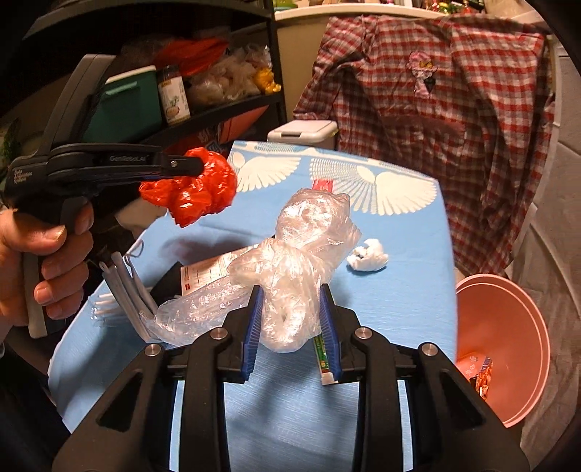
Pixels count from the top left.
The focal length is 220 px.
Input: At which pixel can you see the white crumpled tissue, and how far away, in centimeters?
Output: (369, 257), 23.0 centimeters
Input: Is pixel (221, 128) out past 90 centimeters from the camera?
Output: no
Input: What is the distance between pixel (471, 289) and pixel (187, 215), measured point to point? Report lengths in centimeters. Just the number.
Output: 40.1
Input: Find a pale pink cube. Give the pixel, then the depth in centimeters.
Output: no pale pink cube in view
